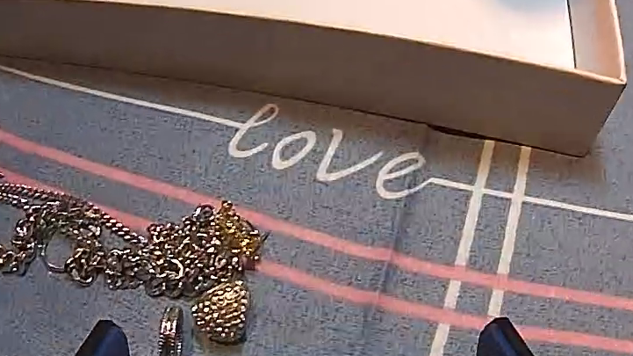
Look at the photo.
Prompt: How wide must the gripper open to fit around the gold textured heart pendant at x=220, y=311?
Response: 1.6cm

